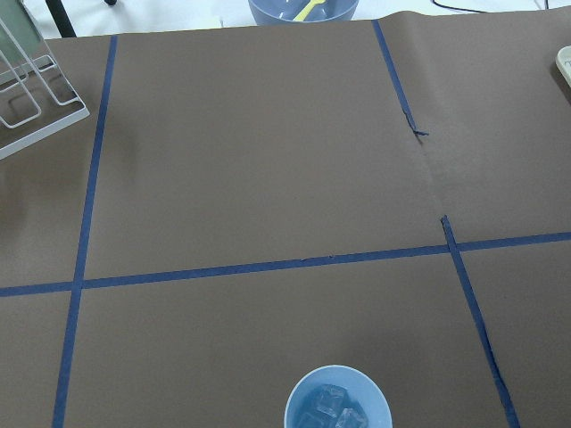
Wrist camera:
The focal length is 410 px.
Prompt: I'd like to know which is nearer the camera: pixel x=163, y=268 or pixel x=37, y=123.
Response: Pixel x=163, y=268.

Prompt: Give the depth of pixel x=283, y=113 relative to the camera.
Response: ~0.548 meters.

Prompt: Roughly how far is pixel x=37, y=123 from pixel x=217, y=155 in the actual scene?
Response: ~0.238 meters.

Prompt: How far does pixel x=451, y=368 lie from the point of view of this shot?
Response: ~0.391 meters.

Prompt: Of pixel x=178, y=55 and pixel x=217, y=155, which sits deeper in the scene?
Response: Pixel x=178, y=55.

